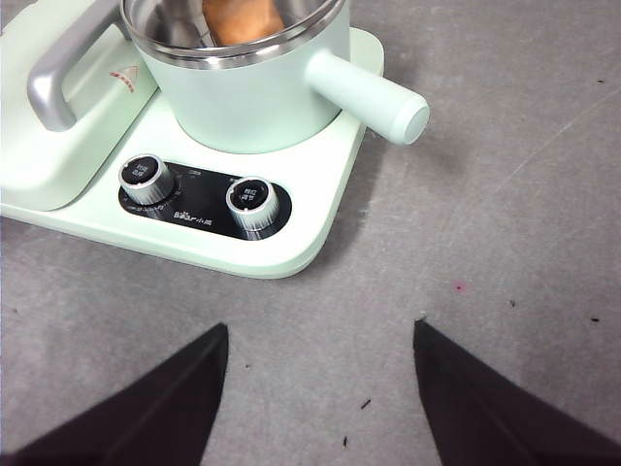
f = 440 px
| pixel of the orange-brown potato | (x=239, y=16) |
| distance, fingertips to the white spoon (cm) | white spoon not visible |
